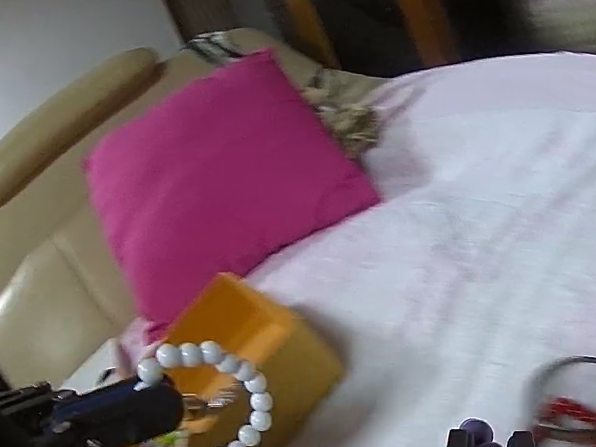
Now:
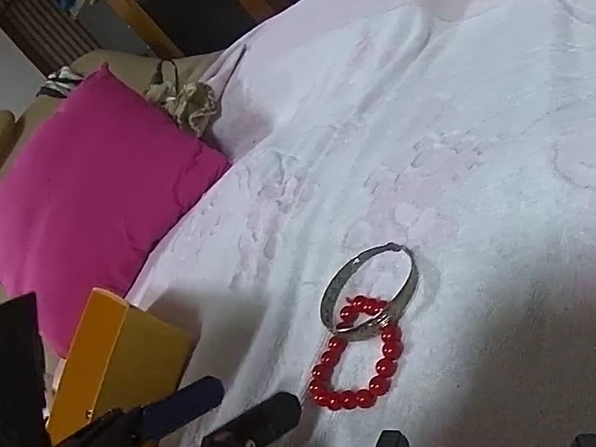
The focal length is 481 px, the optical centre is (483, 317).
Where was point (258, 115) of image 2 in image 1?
[418, 160]
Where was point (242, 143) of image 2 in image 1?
[393, 181]
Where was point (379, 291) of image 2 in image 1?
[589, 400]
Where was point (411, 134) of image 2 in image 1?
out of view
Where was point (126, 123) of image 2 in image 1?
[284, 117]
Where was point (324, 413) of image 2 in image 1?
out of view
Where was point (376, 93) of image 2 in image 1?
[568, 193]
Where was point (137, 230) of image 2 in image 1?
[267, 228]
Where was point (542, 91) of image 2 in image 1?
out of view
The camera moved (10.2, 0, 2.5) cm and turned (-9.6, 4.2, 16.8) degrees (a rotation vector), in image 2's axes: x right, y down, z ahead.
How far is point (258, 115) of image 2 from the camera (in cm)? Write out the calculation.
In image 1: (418, 160)
Lens distortion: too large to triangulate
Depth by eye: about 59.3 cm
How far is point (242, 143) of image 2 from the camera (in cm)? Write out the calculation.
In image 1: (393, 181)
Lens distortion: too large to triangulate
Depth by eye: about 62.2 cm
